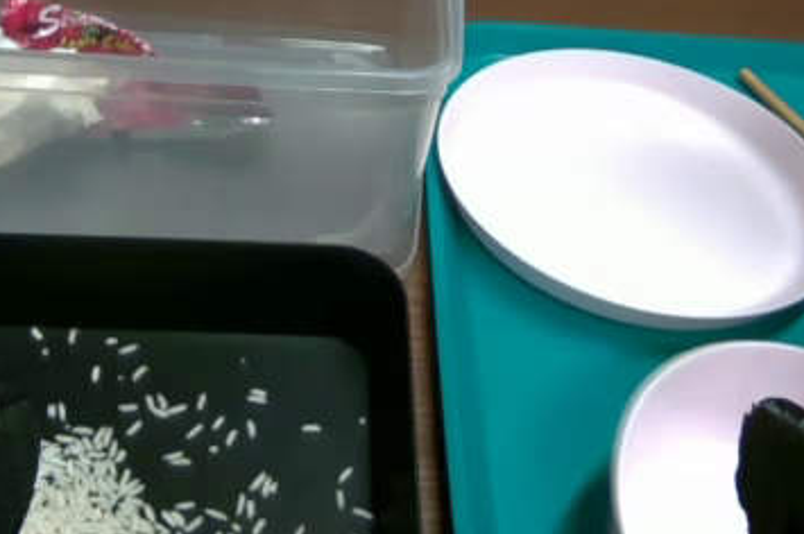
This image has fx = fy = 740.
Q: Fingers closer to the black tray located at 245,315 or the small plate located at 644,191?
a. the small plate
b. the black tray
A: b
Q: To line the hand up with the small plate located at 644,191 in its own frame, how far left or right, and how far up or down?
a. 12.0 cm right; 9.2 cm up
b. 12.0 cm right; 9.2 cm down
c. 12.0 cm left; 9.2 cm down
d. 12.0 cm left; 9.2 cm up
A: b
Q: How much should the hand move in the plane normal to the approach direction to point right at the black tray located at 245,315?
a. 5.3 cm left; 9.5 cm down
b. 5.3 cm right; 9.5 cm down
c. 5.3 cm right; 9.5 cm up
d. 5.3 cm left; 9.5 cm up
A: a
